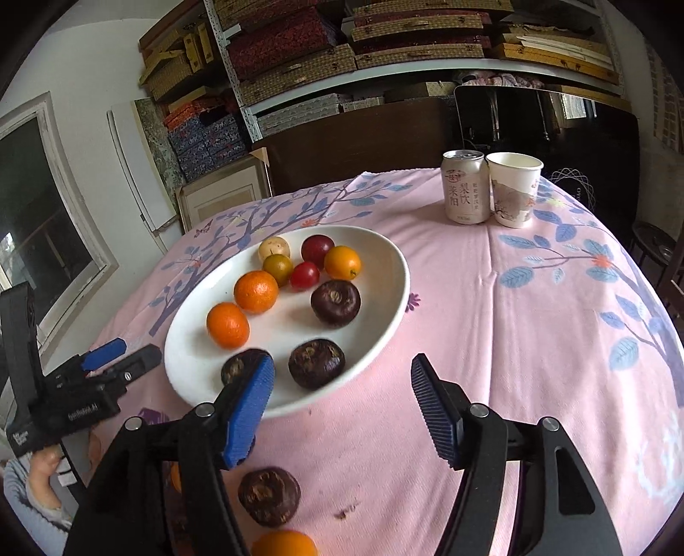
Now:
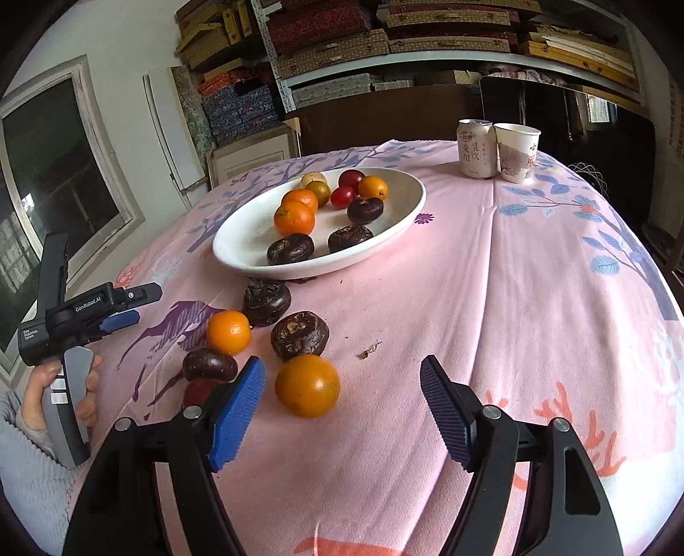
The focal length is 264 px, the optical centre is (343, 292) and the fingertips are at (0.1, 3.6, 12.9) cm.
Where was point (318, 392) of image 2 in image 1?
out of view
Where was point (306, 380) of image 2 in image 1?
out of view
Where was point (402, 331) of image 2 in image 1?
[383, 488]
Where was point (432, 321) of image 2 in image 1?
[419, 476]
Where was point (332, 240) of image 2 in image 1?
[293, 368]
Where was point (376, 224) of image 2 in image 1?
[349, 328]
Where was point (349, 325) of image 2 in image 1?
[322, 477]
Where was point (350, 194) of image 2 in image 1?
[314, 273]
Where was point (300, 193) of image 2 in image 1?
[256, 279]
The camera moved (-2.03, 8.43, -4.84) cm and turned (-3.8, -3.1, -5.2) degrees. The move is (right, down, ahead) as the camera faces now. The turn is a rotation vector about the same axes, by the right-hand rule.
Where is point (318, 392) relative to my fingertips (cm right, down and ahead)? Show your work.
Same point in image 1: out of view, so can't triangulate
Depth by eye ≈ 13.2 cm
Right of the camera ≈ -1.3 cm
Down from the camera ≈ 5.3 cm
Offset = (right, down, depth) - fingertips = (-1.3, 5.3, 13.2) - (0.1, 3.6, 12.9) = (-1.4, 1.7, 0.3) cm
Between the fingers? maybe
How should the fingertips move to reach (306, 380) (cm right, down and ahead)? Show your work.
Same point in image 1: out of view, so can't triangulate
Depth by eye ≈ 13.3 cm
Right of the camera ≈ -2.0 cm
Down from the camera ≈ 4.6 cm
Offset = (right, down, depth) - fingertips = (-2.0, 4.6, 13.3) - (0.1, 3.6, 12.9) = (-2.1, 1.0, 0.4) cm
Between the fingers? maybe
